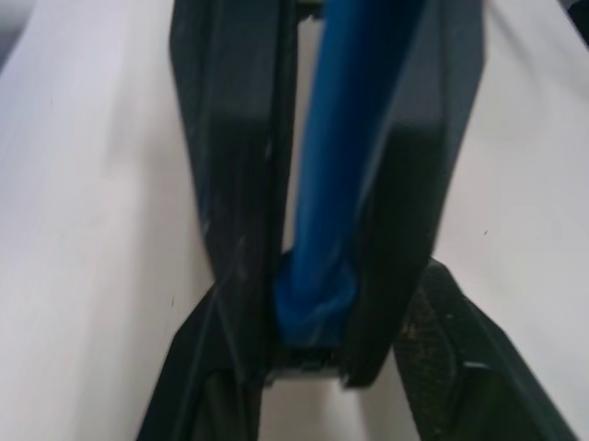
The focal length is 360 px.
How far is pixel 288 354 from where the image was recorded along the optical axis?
0.215 feet

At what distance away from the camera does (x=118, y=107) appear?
0.151m

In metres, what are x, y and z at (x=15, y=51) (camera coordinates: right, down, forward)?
(-0.129, -0.079, 0.165)

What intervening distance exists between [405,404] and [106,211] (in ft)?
0.368

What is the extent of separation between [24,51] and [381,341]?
0.201 metres

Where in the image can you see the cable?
(350, 183)

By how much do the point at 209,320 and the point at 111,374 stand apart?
0.181 ft

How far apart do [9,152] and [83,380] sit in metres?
0.096

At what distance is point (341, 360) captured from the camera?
65mm

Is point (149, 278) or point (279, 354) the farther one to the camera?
point (149, 278)

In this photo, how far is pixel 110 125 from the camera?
0.479ft

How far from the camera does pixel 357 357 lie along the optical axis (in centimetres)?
6.3

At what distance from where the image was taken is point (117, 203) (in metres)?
0.128

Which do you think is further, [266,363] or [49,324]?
[49,324]

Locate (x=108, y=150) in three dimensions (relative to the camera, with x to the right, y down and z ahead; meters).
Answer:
(-0.072, -0.028, 0.140)

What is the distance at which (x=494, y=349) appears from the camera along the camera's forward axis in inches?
2.40

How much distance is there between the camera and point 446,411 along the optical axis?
6.2cm
